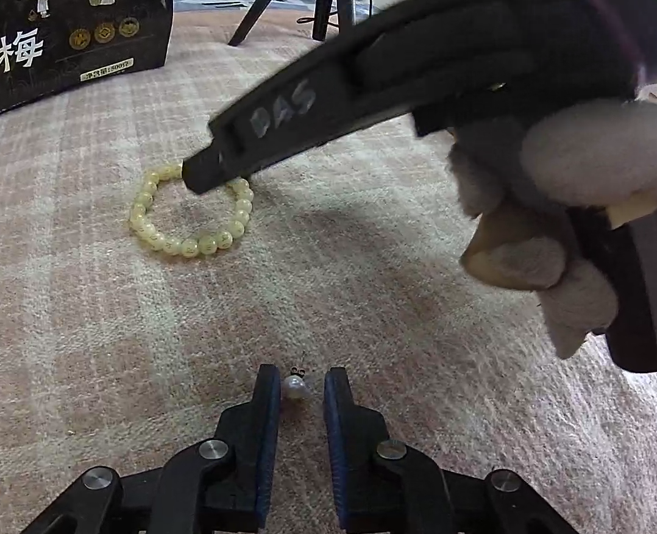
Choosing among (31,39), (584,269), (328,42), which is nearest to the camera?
(328,42)

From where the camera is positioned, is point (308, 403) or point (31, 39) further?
point (31, 39)

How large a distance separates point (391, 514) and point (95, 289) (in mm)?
127

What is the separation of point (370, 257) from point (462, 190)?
64 millimetres

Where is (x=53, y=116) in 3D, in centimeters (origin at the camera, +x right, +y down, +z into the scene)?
(-18.3, -10.5, 19.0)

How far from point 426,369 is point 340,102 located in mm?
107

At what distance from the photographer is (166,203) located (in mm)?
163

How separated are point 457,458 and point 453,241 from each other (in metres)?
0.113

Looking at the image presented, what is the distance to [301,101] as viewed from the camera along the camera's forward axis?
0.074 metres

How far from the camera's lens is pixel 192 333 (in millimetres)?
126

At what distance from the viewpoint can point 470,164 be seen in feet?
0.351

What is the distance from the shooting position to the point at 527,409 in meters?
0.139

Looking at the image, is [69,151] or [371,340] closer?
[371,340]

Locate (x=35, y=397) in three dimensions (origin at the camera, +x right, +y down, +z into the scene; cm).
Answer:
(-9.8, 4.4, 9.3)

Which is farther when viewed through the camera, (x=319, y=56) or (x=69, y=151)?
(x=69, y=151)

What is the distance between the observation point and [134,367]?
0.112 metres

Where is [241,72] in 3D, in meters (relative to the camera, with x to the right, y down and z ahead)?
(-0.069, -0.161, 0.276)

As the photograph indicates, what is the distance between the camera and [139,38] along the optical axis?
0.752 ft

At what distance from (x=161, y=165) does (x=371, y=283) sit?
0.405 ft

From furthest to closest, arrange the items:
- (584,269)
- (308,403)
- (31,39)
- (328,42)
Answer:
1. (31,39)
2. (308,403)
3. (584,269)
4. (328,42)

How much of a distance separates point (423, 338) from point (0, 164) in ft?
0.809

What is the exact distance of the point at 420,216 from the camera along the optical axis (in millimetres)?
200

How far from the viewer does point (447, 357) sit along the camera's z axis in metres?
0.146
